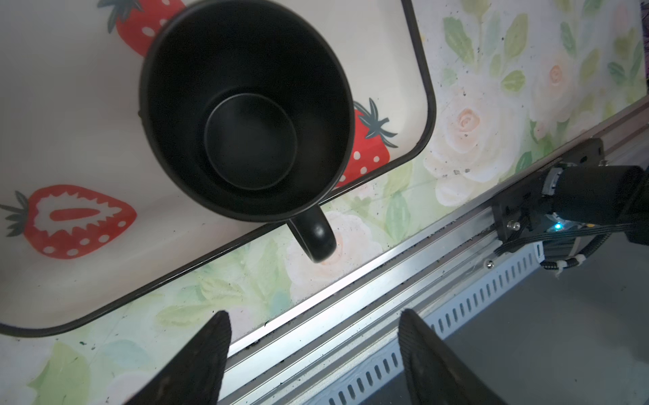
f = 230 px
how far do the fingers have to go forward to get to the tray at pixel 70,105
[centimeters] Roughly 9.6 cm ahead of the tips.
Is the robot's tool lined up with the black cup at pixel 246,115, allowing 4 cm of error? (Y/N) N
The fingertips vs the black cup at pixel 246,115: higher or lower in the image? In the image, the fingertips appear lower than the black cup at pixel 246,115.
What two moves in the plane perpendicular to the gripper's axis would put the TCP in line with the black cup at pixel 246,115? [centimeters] Move the gripper 5.0 cm to the left and 6.1 cm up.
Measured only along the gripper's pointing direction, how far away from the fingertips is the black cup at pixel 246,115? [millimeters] I'd say 116 mm.
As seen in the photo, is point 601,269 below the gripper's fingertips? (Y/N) N.
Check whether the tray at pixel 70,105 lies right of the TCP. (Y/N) N
